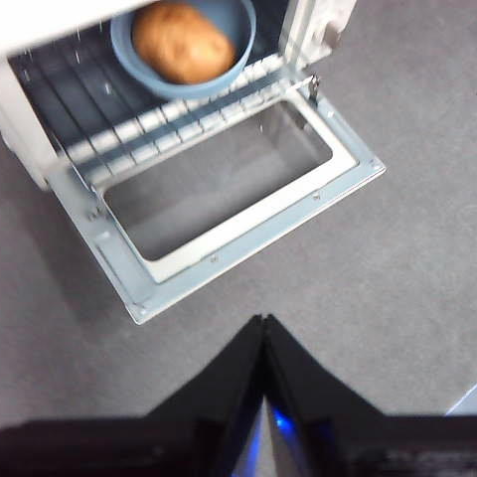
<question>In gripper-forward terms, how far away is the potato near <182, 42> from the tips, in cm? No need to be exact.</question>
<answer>The forward distance from the fingertips along the tool axis to the potato near <182, 42> is 30 centimeters.</answer>
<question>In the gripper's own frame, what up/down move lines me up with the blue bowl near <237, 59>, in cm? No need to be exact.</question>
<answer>The up/down offset of the blue bowl near <237, 59> from the tool axis, in the gripper's frame, is 8 centimeters up.</answer>
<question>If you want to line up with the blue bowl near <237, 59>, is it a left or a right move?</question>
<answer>The lateral correction needed for the blue bowl near <237, 59> is to the left.</answer>
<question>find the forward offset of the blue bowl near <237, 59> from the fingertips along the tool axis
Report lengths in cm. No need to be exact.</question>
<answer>Measured along the approach axis, the fingertips are short of the blue bowl near <237, 59> by 33 centimeters.</answer>
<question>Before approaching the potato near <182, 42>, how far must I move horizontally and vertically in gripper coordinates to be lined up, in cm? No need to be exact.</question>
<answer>The sideways and vertical offset from the gripper's axis to the potato near <182, 42> is 7 centimeters to the left and 9 centimeters up.</answer>
